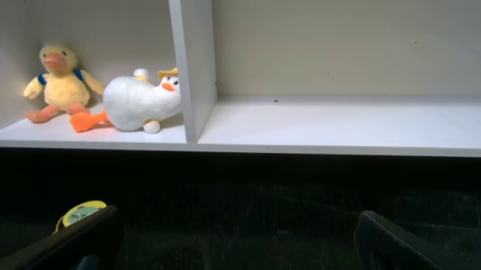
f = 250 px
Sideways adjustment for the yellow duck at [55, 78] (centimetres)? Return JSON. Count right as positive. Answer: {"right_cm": -30.7}
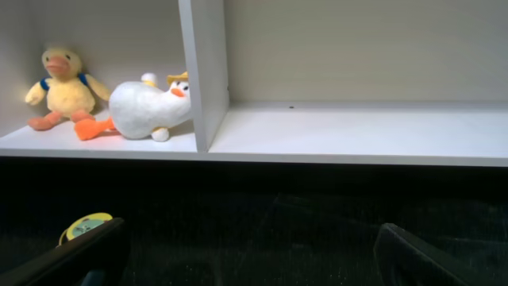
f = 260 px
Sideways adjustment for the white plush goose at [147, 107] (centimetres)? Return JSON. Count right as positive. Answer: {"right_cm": -14.0}
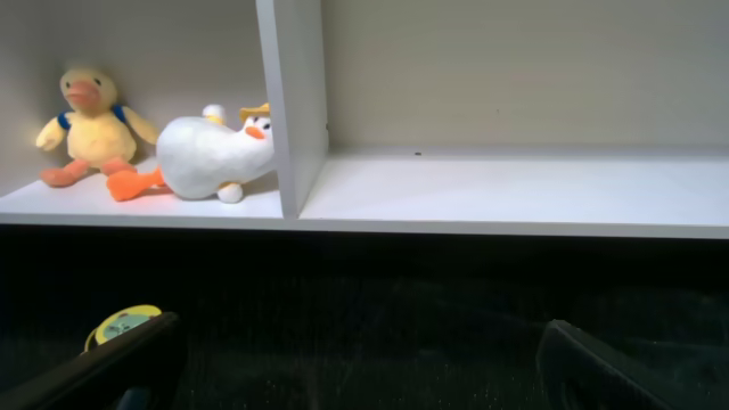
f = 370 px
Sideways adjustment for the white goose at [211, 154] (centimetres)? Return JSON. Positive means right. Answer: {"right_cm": -14.0}
